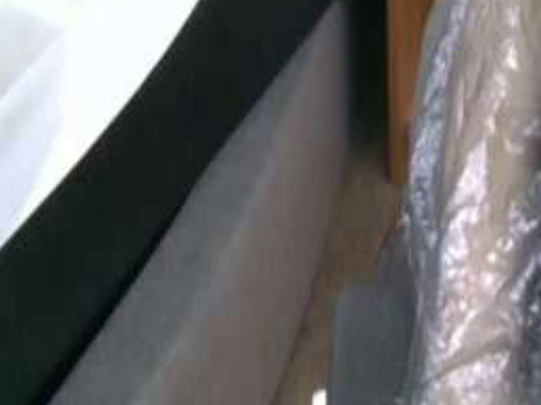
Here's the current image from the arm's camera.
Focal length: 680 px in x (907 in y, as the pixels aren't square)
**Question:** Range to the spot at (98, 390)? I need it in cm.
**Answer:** About 43.2 centimeters

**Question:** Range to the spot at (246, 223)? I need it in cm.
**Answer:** About 50.0 centimeters

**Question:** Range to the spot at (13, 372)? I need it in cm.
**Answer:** About 39.6 centimeters

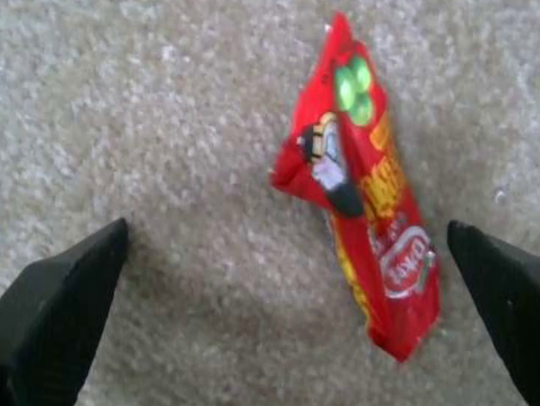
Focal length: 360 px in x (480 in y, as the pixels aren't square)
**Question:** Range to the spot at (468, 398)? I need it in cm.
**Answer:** About 11.7 centimeters

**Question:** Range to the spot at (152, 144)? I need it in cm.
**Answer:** About 11.3 centimeters

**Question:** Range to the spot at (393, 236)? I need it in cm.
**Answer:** About 10.8 centimeters

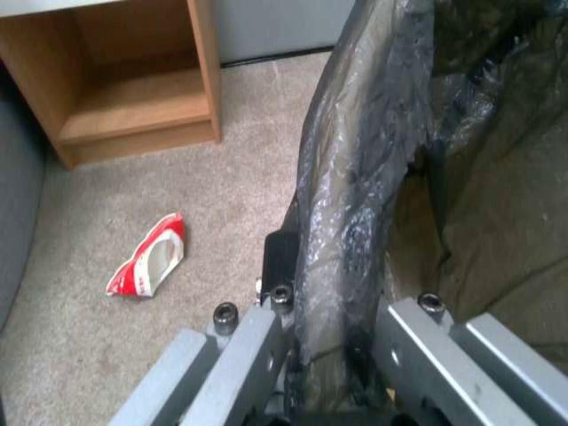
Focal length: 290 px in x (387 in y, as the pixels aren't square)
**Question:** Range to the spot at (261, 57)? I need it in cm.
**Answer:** About 101.1 centimeters

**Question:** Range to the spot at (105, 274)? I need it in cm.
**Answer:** About 58.4 centimeters

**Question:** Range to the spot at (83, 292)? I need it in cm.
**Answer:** About 56.3 centimeters

